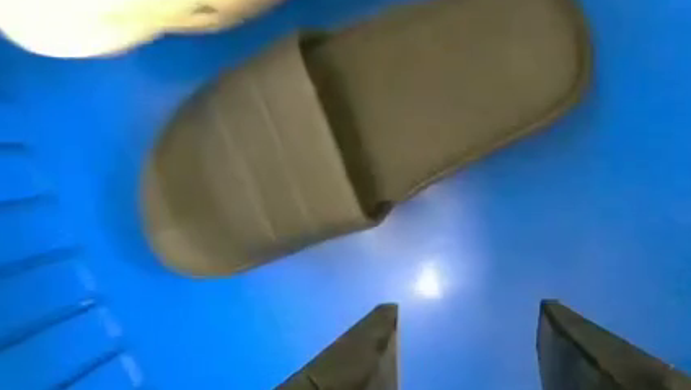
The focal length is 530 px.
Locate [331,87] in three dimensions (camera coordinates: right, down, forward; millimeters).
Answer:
(-5, -50, 259)

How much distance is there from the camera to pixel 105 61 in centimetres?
31.5

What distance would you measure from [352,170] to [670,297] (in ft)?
0.604

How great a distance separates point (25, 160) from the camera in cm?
32.3

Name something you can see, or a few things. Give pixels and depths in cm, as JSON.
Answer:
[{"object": "black slide", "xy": [367, 121], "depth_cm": 26.1}]

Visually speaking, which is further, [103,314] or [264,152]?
[103,314]

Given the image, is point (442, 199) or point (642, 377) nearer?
point (642, 377)

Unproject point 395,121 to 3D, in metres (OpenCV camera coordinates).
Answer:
(0.025, -0.035, 0.258)

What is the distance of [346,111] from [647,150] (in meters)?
0.156

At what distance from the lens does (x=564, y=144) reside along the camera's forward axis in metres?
0.268

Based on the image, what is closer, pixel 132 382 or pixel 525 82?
pixel 525 82

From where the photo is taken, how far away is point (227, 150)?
262 millimetres

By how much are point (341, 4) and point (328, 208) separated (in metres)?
0.108

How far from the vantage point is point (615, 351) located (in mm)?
75

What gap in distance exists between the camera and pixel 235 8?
0.260 m

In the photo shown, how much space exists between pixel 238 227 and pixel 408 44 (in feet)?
0.400

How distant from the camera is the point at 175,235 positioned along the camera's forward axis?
29.4 centimetres

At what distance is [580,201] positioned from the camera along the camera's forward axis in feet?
0.883
